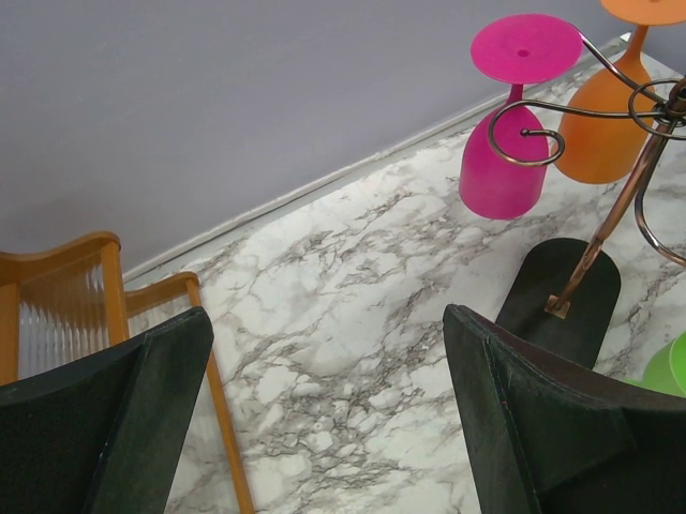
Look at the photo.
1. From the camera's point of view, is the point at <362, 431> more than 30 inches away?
no
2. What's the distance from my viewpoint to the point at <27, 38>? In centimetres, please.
The camera is 40.5 centimetres from the point at <27, 38>.
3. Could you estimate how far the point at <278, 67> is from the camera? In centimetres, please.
The depth is 54.4 centimetres.
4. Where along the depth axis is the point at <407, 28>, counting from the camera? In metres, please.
It's about 0.585 metres away.
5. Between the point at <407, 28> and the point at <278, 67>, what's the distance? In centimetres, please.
I'd say 19.5 centimetres.
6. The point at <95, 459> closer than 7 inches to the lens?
yes
